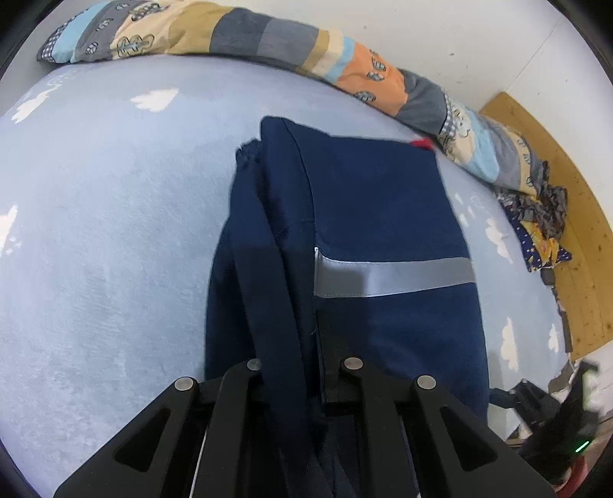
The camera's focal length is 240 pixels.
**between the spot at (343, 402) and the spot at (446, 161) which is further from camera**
the spot at (446, 161)

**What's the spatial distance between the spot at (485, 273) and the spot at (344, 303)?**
approx. 343 mm

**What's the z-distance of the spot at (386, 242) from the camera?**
approx. 162 mm

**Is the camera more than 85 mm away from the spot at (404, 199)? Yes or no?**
yes

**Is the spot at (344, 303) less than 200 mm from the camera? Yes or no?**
yes

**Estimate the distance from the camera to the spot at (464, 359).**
approx. 138 mm

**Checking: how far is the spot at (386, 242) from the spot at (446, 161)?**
approx. 555 mm

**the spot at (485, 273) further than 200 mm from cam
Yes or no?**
yes

